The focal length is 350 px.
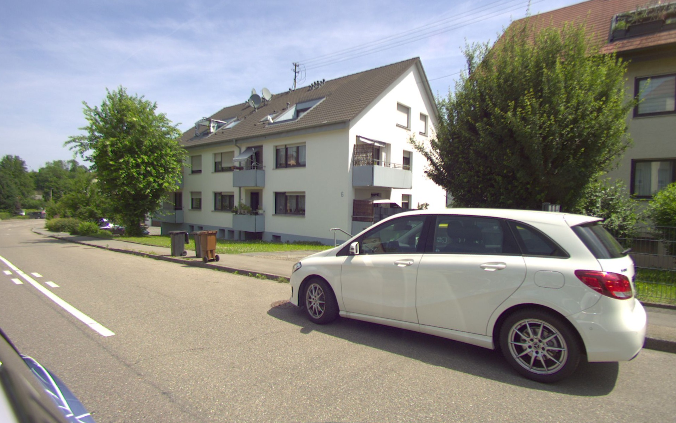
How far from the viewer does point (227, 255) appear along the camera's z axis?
41.6ft

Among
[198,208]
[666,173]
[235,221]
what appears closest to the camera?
[666,173]

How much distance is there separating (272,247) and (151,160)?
10.2m

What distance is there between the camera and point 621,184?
28.9ft

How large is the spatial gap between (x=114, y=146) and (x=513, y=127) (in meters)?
21.9

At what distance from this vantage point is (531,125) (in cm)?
731

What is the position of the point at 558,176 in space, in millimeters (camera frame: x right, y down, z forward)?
(4799, -703, 7470)

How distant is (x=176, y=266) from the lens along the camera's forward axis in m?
11.5

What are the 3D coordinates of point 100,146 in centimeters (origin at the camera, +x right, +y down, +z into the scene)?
(-1407, -374, 2123)

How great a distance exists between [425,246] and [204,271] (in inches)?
323

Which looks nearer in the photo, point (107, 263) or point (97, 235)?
point (107, 263)

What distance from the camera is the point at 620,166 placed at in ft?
25.3

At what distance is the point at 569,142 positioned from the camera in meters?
7.21

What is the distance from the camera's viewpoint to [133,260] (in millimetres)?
13605

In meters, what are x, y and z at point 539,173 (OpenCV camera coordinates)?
(4.66, -0.80, 7.91)

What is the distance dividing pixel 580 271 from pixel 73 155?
82.2 ft

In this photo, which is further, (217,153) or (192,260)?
(217,153)

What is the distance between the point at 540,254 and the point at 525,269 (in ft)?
0.68

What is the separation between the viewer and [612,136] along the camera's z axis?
692cm

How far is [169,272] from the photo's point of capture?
10413 millimetres

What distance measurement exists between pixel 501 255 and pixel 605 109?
239 inches

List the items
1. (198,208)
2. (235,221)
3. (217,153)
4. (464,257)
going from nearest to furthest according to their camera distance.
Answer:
(464,257) < (235,221) < (217,153) < (198,208)

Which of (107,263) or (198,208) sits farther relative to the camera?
(198,208)
